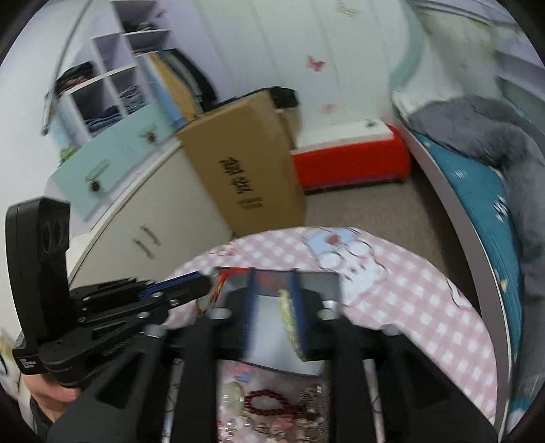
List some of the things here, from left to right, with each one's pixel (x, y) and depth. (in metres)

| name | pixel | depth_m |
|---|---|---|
| folded jeans | [113, 110] | 0.682 |
| hanging clothes | [170, 108] | 0.957 |
| white cabinet | [171, 219] | 0.917 |
| hanging clothes | [181, 71] | 0.992 |
| hanging clothes | [182, 95] | 0.989 |
| hanging clothes | [207, 99] | 1.212 |
| cardboard box | [239, 150] | 0.945 |

